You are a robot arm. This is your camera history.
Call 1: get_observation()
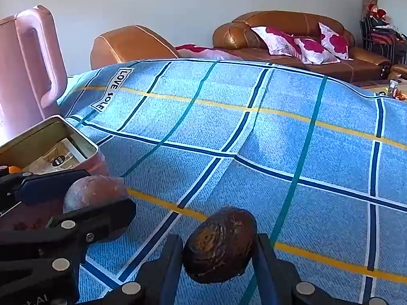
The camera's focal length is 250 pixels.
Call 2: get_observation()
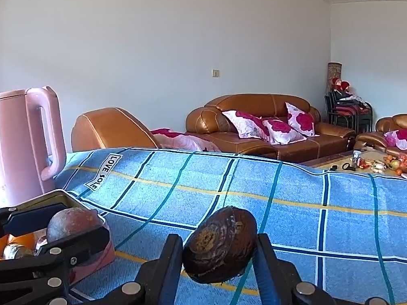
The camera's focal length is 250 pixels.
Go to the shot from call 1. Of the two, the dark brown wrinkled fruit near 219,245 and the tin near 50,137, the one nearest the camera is the dark brown wrinkled fruit.
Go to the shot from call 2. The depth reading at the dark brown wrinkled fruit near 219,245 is 4 inches.
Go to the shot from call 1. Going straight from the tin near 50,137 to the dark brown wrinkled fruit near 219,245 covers 11 inches.
